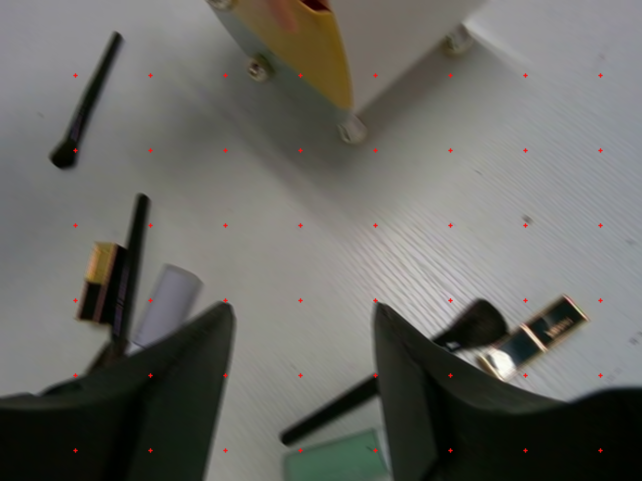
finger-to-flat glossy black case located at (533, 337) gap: 21.3 cm.
